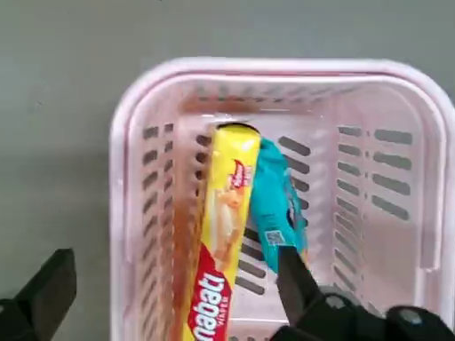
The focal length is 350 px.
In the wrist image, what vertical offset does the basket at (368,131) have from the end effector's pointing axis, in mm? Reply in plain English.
Roughly 40 millimeters up.
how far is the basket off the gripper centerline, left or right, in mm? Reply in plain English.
Best guess: 140 millimeters to the right.
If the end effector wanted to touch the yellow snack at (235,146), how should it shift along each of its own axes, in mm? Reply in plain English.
35 millimeters to the right, 31 millimeters up and 101 millimeters forward in the gripper frame.
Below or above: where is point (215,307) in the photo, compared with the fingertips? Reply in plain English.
Point (215,307) appears below the fingertips in the photo.
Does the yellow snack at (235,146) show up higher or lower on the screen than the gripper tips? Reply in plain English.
In the frame, the yellow snack at (235,146) appears higher than the gripper tips.
